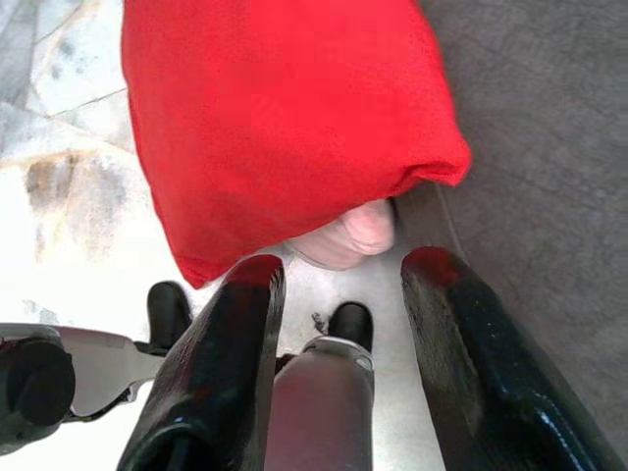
Query: Along the camera's optical axis, how much farther is the spot at pixel (227, 56) than the spot at pixel (276, 303)? Answer in millimeters.
Result: approx. 158 millimetres
Query: How far into the scene is the spot at pixel (113, 83), counting from the camera? Answer in millimeters.
Result: approx. 721 millimetres
Query: Would the spot at pixel (622, 267) be farther from the viewpoint than the spot at pixel (226, 79)? Reply YES or NO.
Result: NO
Query: the depth at the spot at pixel (502, 73)? Answer in millimeters.
Result: approx. 207 millimetres
Query: Measure the spot at pixel (276, 303) to the spot at pixel (227, 56), straight line. Answer in millimeters.
Result: approx. 204 millimetres
Query: Need depth of the spot at pixel (590, 258) from the camera. Answer in millimeters.
Result: approx. 196 millimetres
